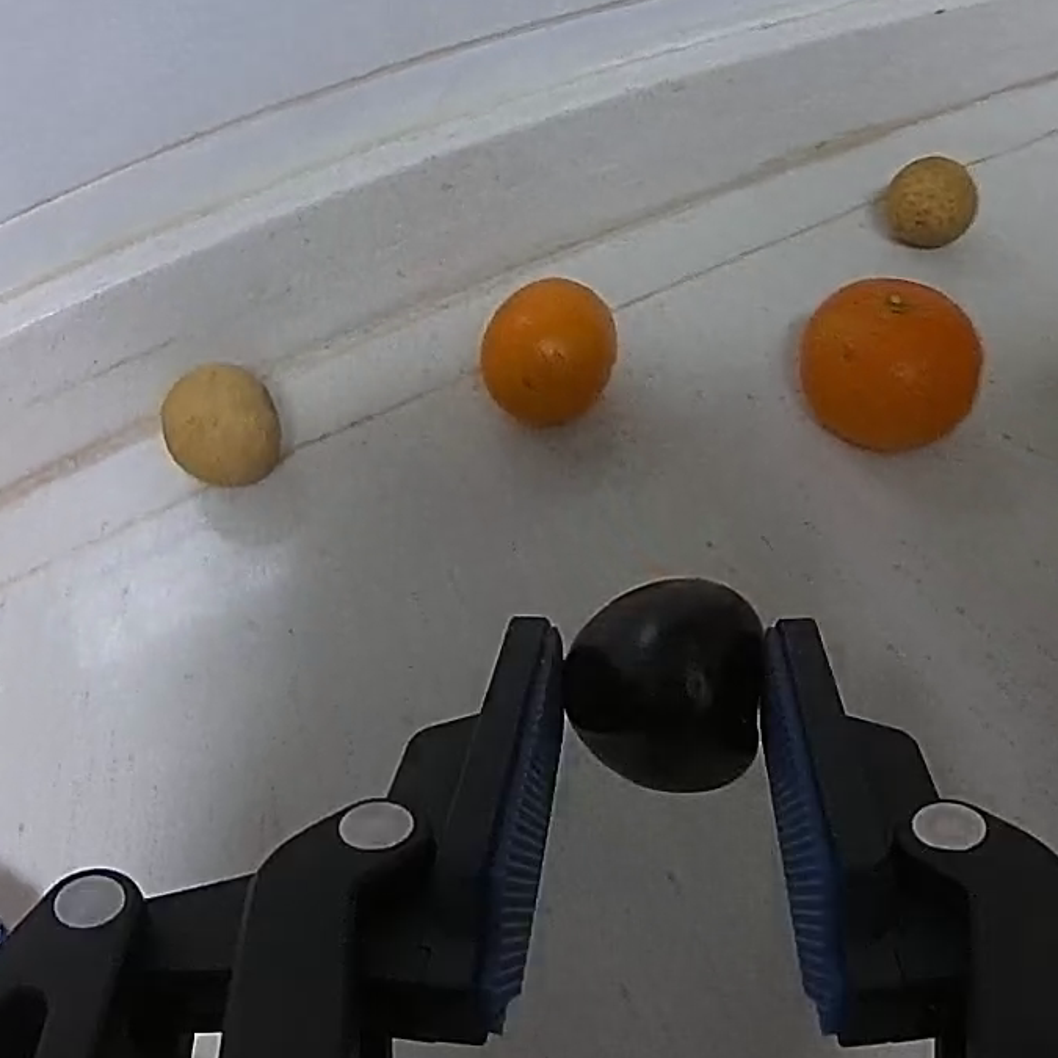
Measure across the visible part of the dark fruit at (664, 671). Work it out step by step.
Real size ≈ 2.8 cm
Endpoints: (664, 579), (664, 792)
Apparent size = 792 - 579 = 213 px
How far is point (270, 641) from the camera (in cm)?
18.1
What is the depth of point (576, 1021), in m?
0.133
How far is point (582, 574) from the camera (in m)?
0.195
